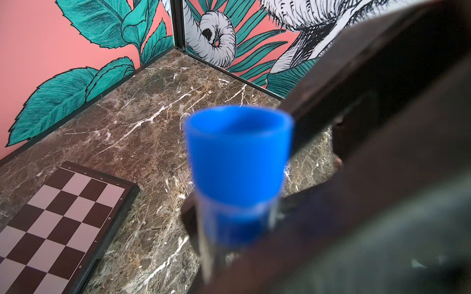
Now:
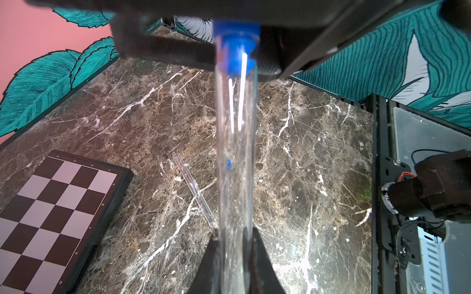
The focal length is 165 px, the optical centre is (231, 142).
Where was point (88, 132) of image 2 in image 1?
[99, 145]
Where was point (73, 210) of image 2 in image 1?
[80, 222]
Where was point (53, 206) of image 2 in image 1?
[61, 217]
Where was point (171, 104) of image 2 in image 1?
[179, 123]
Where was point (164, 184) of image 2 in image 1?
[168, 201]
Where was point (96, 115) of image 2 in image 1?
[108, 129]
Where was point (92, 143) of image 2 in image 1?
[102, 156]
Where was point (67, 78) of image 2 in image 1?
[82, 92]
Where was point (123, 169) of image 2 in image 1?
[130, 183]
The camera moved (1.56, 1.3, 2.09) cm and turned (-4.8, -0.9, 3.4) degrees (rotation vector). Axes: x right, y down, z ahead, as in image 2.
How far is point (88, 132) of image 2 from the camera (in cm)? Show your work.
Match in image 1: (99, 145)
Lens distortion: small
Without the rotation = (99, 145) rotated by (4.8, 0.9, -3.4) degrees = (103, 139)
Shift in x = 103 - 88 = 15 px
Pixels from centre = 103 - 231 = -128 px
Depth = (focal length · move right - pixels from centre · move ahead) / shift = (165 · 1.56 - (-128) · 2.09) / 15 = (257.4 - (-267.52)) / 15 = 524.92 / 15 = 35.0 cm
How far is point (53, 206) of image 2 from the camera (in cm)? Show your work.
Match in image 1: (61, 217)
Lens distortion: small
Without the rotation = (61, 217) rotated by (4.8, 0.9, -3.4) degrees = (76, 209)
Shift in x = 76 - 53 = 23 px
Pixels from centre = 76 - 231 = -155 px
Depth = (focal length · move right - pixels from centre · move ahead) / shift = (165 · 1.56 - (-155) · 2.09) / 23 = (257.4 - (-323.95)) / 23 = 581.35 / 23 = 25.3 cm
